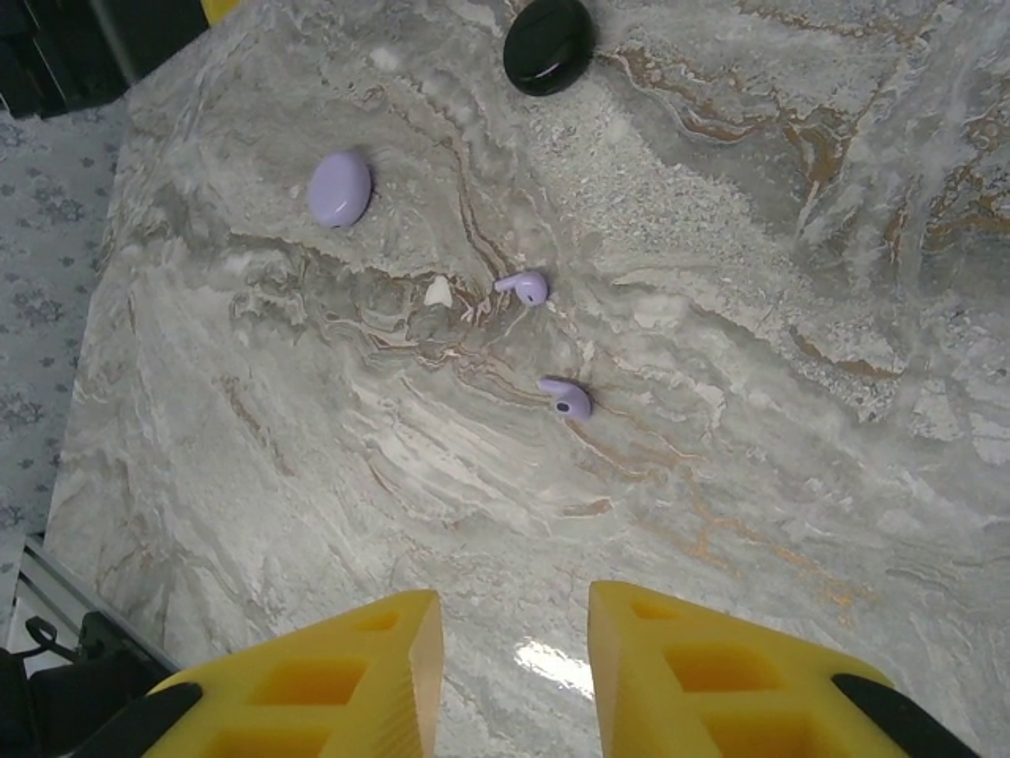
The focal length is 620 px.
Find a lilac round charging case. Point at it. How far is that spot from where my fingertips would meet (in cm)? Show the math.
Where the fingertips would meet: at (514, 613), depth ≈ 9.3 cm
Lilac round charging case: at (340, 188), depth ≈ 38.7 cm
Forward = object depth − fingertip depth = 38.7 − 9.3 = 29.4 cm
Right of the fingertips ≈ -10.6 cm
Down from the fingertips ≈ -15.6 cm
Straight-line distance = √(forward² + right² + down²) = √(29.4² + (-10.6)² + (-15.6)²) = 34.9 cm
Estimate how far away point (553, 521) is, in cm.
28.4
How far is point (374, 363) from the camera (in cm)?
37.3
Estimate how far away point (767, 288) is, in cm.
24.0
